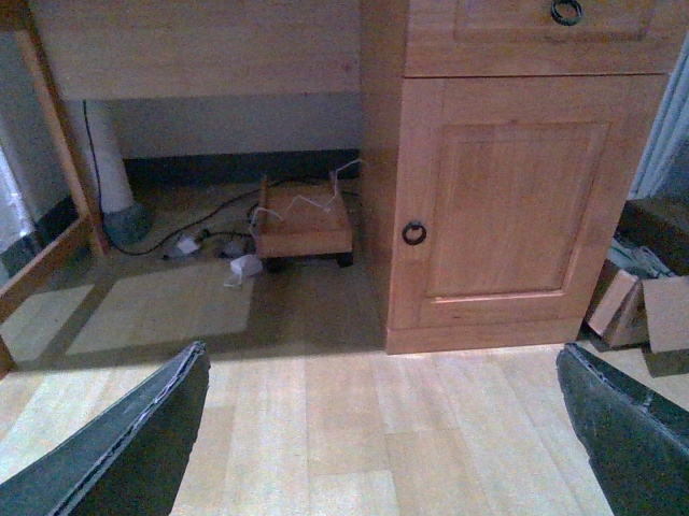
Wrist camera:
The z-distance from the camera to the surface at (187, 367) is 88 mm.
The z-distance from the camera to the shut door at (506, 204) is 722 mm.
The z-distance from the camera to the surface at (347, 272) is 1153 mm.
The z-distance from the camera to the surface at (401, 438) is 717 mm.
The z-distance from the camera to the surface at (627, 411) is 78 mm.
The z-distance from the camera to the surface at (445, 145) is 669 mm.
